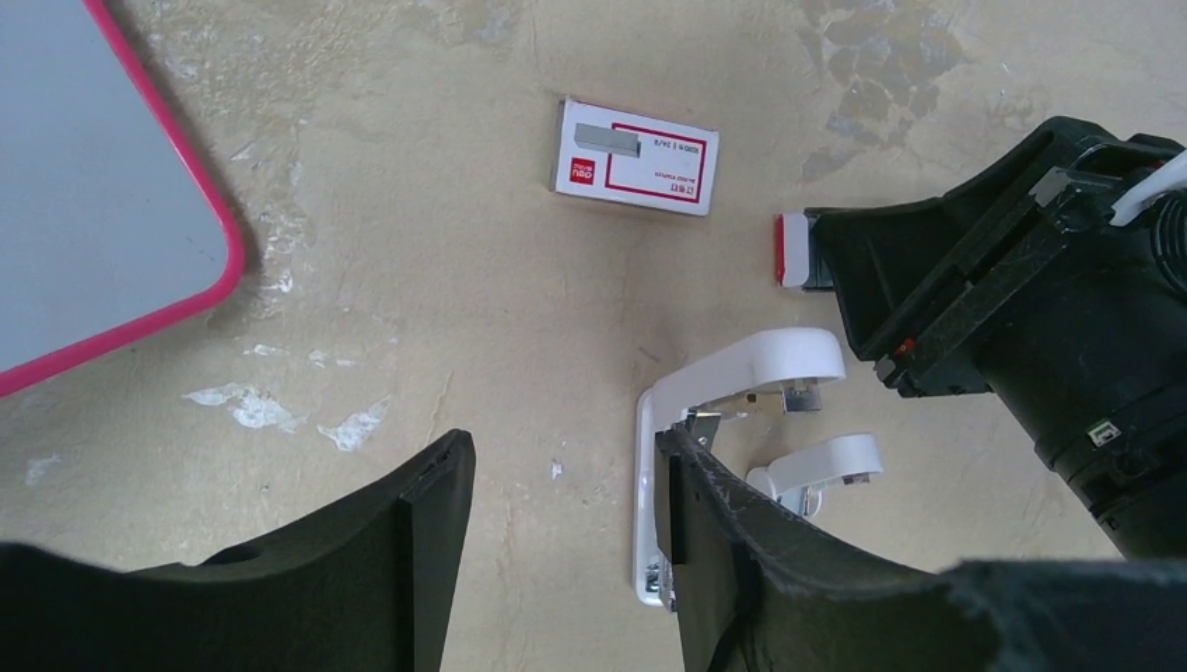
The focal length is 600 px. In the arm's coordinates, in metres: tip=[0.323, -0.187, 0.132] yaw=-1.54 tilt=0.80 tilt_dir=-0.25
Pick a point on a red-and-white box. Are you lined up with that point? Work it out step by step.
Red-and-white box: at (636, 160)
Where the gripper would land if lowered vertically: (506, 381)
Error right in the image ≈ 0.051 m
Error up in the image ≈ 0.093 m
Image right, in the arm's axes = (cos(yaw), sin(yaw)) = (cos(-1.54), sin(-1.54)) = (0.031, -1.000)
Image up, in the arm's axes = (-sin(yaw), cos(yaw)) = (1.000, 0.031)
Move = error right * image right + error up * image up = 0.051 * (0.031, -1.000) + 0.093 * (1.000, 0.031) = (0.095, -0.048) m
Target = tip + move = (0.323, -0.187) + (0.095, -0.048) = (0.418, -0.235) m
Distance to move = sqrt(0.095^2 + (-0.048)^2) = 0.106 m
Lined up (within 0.02 m)? 0.106 >= 0.02, so no
